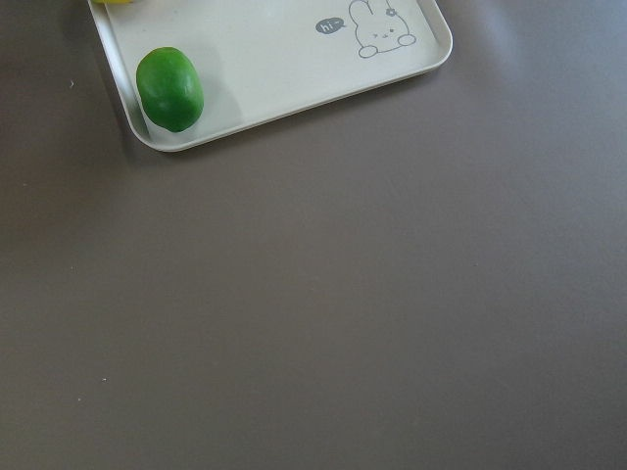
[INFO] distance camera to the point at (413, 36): 43.7 cm.
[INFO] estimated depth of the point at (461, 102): 42.8 cm.
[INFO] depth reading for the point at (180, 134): 39.0 cm.
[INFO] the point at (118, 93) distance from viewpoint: 39.8 cm.
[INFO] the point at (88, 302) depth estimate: 35.5 cm.
